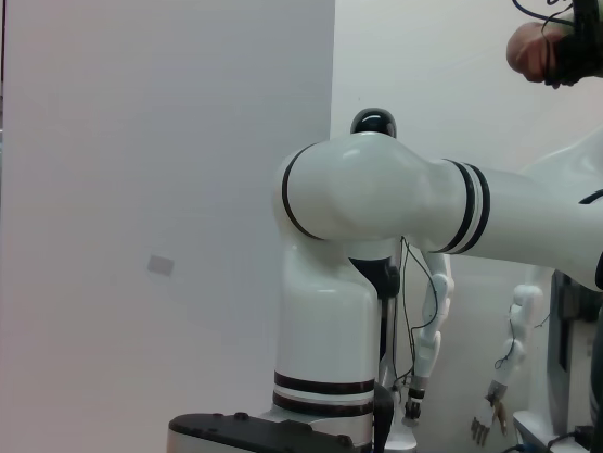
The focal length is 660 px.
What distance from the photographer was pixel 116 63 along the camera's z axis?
809mm

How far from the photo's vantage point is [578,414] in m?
2.636

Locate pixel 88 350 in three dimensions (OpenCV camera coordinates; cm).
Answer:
(-26.6, 15.5, 82.0)

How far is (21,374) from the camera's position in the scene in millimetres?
818

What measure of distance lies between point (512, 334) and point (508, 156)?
79.9 centimetres

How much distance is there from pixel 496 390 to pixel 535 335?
0.475 m

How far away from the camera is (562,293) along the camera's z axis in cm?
265.7

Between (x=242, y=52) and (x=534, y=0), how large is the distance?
7.998ft

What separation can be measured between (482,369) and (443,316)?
68.9 centimetres

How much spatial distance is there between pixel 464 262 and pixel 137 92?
2.351 m

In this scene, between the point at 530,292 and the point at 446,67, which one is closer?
the point at 530,292

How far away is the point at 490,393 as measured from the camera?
2.517 m

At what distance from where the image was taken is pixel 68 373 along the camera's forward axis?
82.0cm

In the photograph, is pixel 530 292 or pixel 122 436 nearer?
pixel 122 436

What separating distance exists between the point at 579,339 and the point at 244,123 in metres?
2.230

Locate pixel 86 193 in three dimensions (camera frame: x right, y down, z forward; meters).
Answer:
(-0.266, -0.040, 0.814)

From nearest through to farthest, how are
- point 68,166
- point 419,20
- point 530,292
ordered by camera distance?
point 68,166, point 530,292, point 419,20

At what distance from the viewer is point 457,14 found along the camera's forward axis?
2846 millimetres

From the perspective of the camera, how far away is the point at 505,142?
287.6 centimetres

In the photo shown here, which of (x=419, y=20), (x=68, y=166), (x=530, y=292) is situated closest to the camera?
(x=68, y=166)

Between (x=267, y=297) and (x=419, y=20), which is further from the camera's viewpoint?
(x=419, y=20)

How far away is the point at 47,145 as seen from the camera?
31.85 inches

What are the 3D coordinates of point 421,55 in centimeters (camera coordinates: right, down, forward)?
(50.8, -72.4, 285.0)
